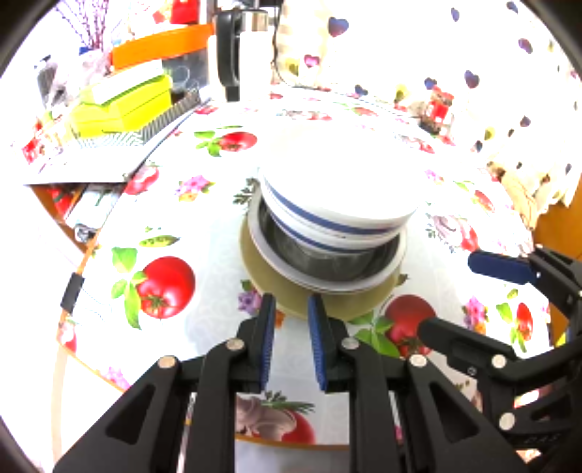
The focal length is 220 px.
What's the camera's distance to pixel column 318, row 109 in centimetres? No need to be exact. It's 44 cm away.
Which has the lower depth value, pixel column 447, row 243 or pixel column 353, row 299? Pixel column 353, row 299 sits closer.
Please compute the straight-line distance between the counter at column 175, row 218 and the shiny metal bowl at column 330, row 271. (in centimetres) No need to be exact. Roughly 19 cm in a straight line.
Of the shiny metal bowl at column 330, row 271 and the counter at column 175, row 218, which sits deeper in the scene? It would be the counter.
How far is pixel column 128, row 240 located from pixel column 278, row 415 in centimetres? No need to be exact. Around 24 cm, point to point.
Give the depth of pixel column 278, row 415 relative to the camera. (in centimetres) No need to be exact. 14 cm from the camera.
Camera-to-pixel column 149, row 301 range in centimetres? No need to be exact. The depth is 18 cm.
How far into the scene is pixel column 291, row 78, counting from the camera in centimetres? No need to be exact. About 52 cm from the camera.
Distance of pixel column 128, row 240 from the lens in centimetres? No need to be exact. It's 21 cm away.
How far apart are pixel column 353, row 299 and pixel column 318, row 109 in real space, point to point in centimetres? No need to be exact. My estimate is 44 cm.
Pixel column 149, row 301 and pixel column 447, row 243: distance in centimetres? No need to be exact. Close to 36 cm.
